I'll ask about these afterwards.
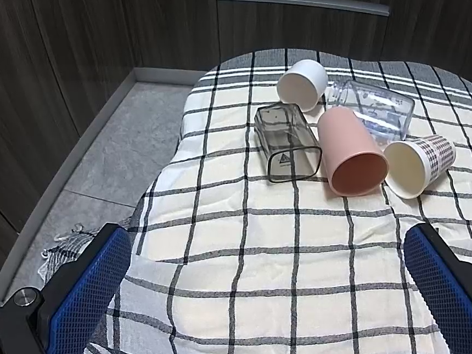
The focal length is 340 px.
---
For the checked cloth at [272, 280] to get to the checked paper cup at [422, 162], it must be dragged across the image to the right.
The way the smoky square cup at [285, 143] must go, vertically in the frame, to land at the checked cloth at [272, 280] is down.
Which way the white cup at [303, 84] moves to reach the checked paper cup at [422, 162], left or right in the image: right.
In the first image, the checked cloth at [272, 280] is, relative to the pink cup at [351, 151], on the left.
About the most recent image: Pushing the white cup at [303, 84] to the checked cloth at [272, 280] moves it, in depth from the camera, closer
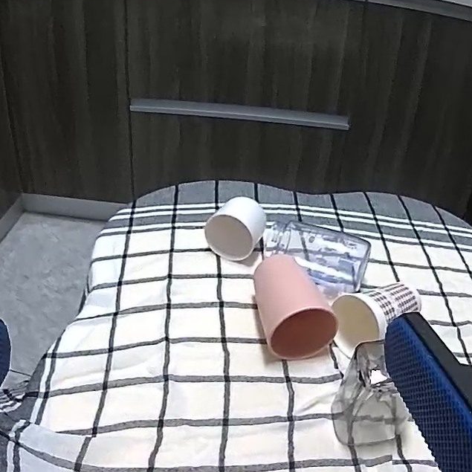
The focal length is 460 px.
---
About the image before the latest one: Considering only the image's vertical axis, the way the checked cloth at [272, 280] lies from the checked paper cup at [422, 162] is down.
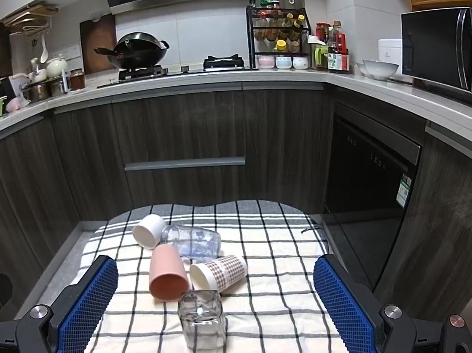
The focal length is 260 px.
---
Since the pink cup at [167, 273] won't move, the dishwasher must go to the left in the image to meet it.
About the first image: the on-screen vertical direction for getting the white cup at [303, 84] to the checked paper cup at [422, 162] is down
